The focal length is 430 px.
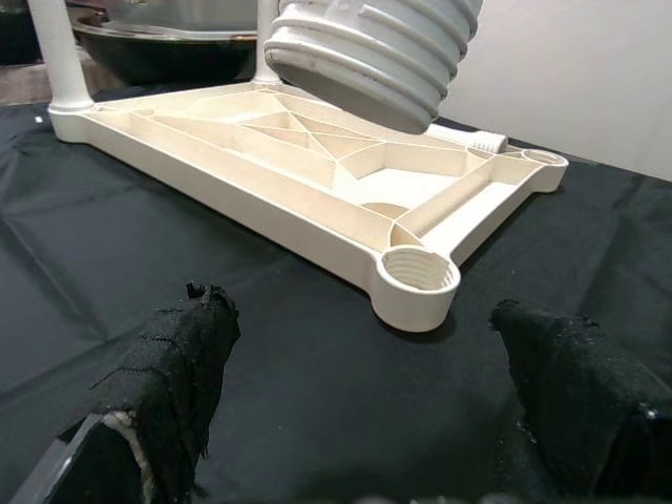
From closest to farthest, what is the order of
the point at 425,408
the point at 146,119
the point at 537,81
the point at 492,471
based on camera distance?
the point at 492,471, the point at 425,408, the point at 146,119, the point at 537,81

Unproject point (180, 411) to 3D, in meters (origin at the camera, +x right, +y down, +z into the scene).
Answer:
(-0.026, 0.027, 0.071)

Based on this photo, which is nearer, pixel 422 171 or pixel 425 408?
pixel 425 408

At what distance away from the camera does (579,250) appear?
364 millimetres

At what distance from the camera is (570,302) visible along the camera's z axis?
29.8 cm

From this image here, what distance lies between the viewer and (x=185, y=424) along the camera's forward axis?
0.239 feet

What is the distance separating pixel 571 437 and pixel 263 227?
28.9cm

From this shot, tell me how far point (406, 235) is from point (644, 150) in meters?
0.556

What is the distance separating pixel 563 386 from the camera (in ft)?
0.255

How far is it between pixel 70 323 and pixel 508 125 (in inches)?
27.90

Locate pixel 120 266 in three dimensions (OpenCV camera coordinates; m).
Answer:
(-0.155, 0.011, 0.301)

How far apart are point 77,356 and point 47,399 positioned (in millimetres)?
28

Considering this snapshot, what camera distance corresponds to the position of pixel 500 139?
1.598ft

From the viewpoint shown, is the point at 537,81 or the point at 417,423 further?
the point at 537,81

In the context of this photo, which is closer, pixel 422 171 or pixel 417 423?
pixel 417 423

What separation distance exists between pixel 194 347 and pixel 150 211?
325mm

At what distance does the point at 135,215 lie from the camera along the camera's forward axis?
36.3 cm

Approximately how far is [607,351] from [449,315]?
205 millimetres

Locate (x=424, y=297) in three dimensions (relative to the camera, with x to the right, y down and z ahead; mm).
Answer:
(48, 27, 247)

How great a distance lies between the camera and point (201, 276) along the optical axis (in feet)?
0.975

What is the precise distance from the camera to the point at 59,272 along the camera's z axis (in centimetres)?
29.0

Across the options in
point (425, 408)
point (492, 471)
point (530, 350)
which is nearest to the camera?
point (530, 350)

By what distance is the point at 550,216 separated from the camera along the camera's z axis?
417 millimetres
